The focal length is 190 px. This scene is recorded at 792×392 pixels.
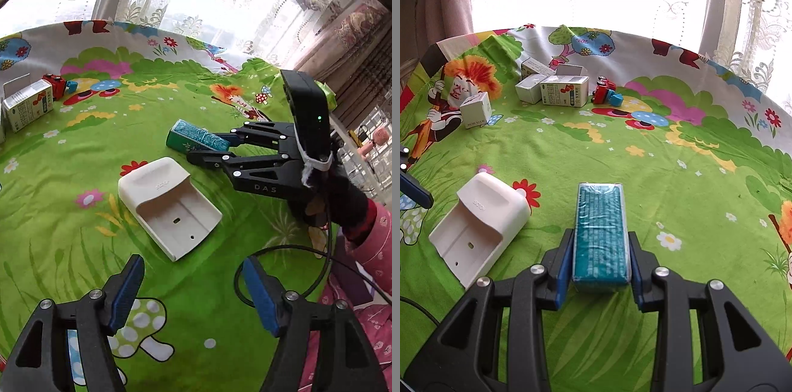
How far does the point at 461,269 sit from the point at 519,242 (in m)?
0.06

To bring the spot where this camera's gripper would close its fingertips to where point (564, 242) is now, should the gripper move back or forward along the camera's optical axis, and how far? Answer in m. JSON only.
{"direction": "back", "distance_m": 0.029}

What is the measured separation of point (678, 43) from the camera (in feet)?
0.86

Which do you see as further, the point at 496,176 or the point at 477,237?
the point at 496,176

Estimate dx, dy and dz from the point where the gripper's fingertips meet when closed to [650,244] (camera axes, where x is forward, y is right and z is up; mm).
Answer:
(-2, 34, -5)

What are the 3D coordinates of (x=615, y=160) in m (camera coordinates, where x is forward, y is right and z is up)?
(0.183, 0.019, 0.035)

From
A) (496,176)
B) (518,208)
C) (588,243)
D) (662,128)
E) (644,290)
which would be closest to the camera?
(644,290)

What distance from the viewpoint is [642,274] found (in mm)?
78

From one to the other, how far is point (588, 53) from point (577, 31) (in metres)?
0.10

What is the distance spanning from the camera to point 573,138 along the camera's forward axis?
0.21 meters

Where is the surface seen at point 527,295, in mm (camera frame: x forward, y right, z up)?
(63, -28, -40)

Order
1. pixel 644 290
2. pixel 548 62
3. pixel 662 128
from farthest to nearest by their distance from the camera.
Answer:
pixel 548 62
pixel 662 128
pixel 644 290

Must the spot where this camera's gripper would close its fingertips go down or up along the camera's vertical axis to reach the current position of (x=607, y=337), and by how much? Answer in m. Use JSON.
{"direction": "down", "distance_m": 0.055}

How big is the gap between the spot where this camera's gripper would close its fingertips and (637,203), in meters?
0.04

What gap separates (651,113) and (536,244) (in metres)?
0.24

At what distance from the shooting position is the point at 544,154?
18.6 cm

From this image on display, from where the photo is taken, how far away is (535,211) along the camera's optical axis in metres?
0.14

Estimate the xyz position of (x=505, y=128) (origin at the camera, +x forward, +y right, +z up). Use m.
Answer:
(0.221, -0.124, 0.090)

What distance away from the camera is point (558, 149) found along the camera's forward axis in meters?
0.19

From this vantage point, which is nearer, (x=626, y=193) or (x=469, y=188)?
(x=469, y=188)

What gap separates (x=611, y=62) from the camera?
29.2cm

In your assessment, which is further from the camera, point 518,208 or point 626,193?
point 626,193

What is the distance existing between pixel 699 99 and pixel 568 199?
0.933 feet

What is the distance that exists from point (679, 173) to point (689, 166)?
0.78 inches

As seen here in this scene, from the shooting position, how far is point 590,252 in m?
0.10

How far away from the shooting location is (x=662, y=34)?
0.27 m

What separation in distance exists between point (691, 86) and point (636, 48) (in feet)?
0.44
